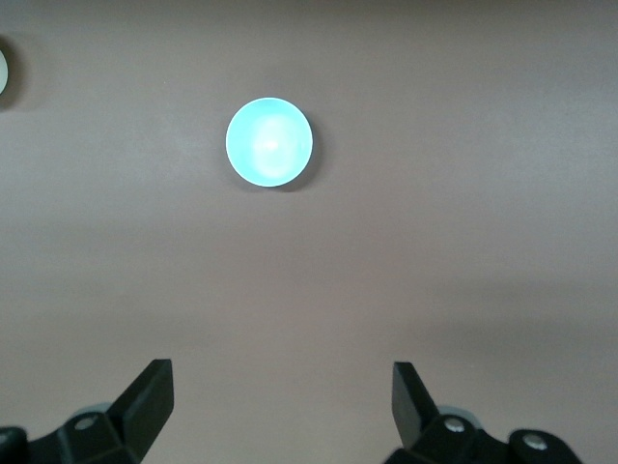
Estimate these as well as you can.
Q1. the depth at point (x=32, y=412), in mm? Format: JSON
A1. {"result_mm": 632}

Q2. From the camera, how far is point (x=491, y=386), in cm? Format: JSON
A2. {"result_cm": 55.8}

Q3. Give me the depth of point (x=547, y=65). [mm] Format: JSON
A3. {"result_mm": 510}

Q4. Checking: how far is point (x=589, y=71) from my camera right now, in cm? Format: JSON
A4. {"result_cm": 50.6}

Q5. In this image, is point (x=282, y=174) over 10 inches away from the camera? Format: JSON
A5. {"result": true}

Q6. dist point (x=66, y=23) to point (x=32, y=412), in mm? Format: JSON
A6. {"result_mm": 636}

